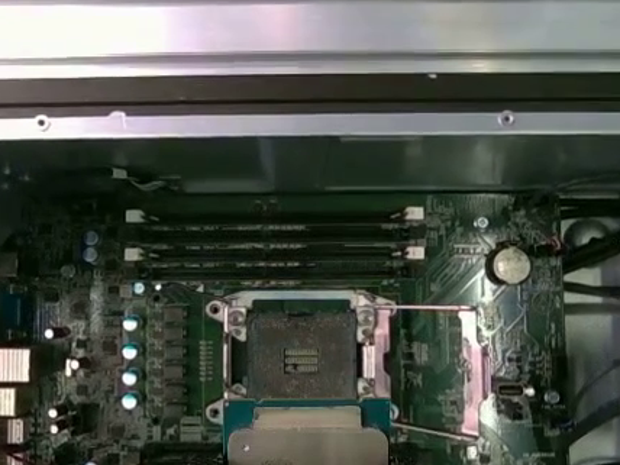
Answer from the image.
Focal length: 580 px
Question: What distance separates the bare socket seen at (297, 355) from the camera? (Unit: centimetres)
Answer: 31 cm

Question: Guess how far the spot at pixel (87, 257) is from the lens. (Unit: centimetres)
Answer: 30 cm

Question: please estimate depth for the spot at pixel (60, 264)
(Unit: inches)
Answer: 12 in

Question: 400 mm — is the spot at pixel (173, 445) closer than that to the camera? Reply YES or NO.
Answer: YES

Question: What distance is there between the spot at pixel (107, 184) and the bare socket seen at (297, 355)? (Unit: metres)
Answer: 0.13 m

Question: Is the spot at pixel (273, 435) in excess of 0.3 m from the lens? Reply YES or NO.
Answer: NO

